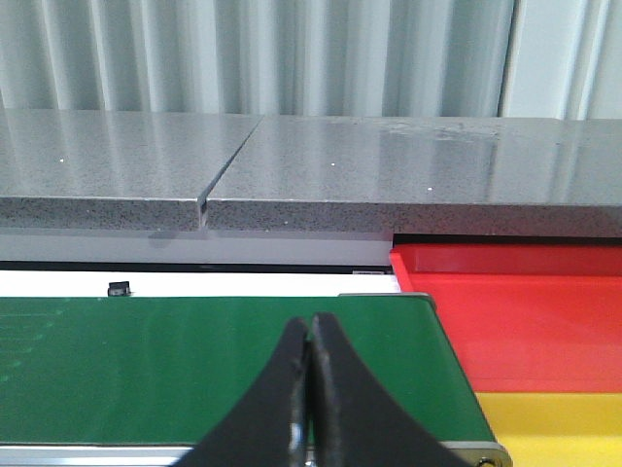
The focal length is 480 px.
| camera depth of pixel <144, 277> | 0.563 meters |
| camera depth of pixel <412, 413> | 0.274 meters |
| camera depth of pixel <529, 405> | 0.342 meters |
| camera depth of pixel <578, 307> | 0.508 meters |
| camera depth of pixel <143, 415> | 0.271 meters |
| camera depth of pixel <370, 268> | 0.579 meters |
